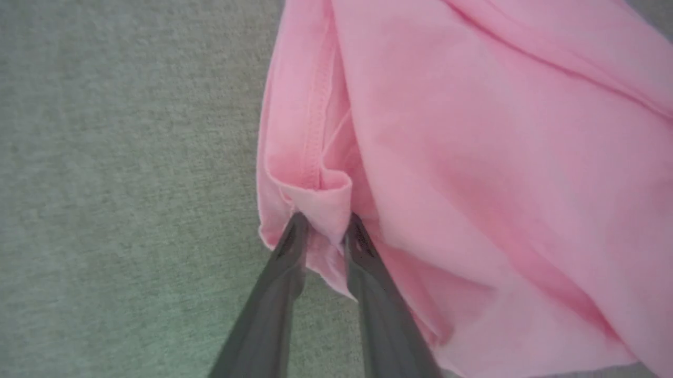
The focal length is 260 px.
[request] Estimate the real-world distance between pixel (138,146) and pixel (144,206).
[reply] approx. 0.019 m
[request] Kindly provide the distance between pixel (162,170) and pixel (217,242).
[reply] approx. 0.029 m
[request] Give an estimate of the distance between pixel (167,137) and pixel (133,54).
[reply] approx. 0.028 m
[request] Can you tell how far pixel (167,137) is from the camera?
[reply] approx. 0.083 m
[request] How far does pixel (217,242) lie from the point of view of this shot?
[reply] approx. 0.088 m
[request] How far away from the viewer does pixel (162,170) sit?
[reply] approx. 0.083 m
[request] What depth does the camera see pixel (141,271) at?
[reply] approx. 0.084 m
